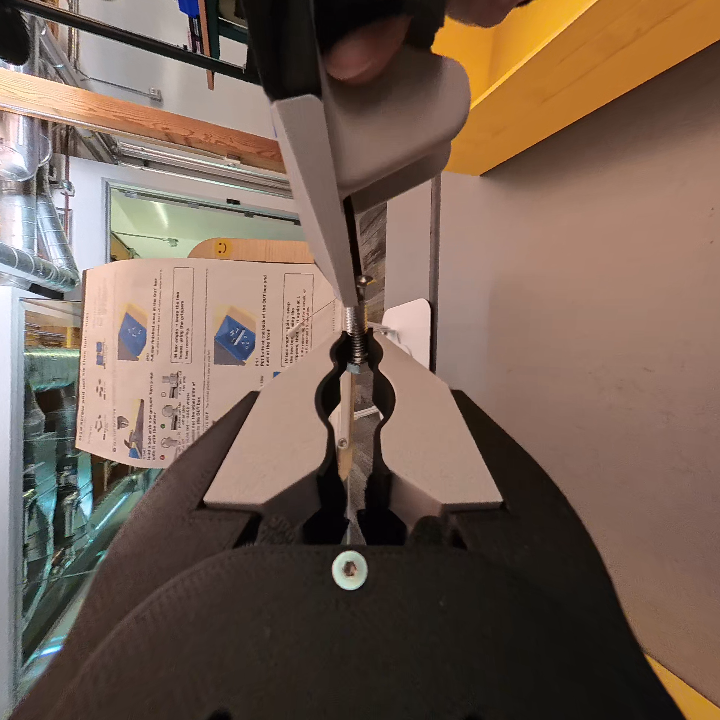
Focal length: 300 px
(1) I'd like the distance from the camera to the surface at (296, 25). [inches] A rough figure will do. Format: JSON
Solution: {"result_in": 3}
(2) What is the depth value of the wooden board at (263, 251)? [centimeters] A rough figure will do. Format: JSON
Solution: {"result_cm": 41}
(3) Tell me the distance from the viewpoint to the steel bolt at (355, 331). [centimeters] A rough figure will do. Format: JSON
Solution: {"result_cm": 13}
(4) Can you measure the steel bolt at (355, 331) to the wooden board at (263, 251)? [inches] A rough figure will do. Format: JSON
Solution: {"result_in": 13}
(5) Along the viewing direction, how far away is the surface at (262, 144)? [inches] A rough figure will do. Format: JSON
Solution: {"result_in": 100}
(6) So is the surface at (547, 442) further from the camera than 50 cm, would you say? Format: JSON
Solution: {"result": false}
